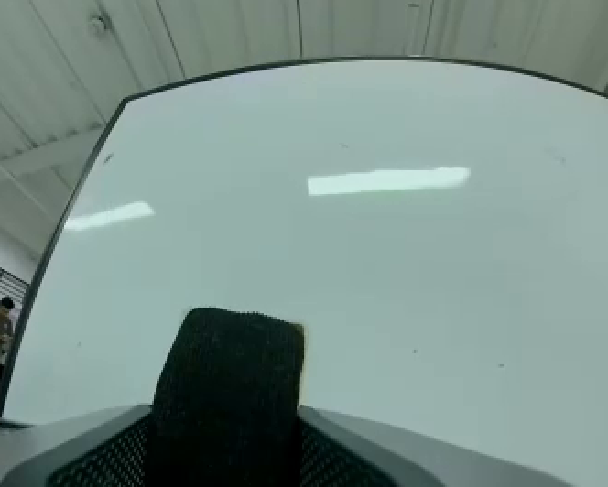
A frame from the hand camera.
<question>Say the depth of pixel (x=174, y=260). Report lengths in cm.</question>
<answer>26.9</answer>
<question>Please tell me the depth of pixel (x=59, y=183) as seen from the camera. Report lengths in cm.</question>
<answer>191.1</answer>
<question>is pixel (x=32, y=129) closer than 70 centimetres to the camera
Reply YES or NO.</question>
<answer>NO.</answer>
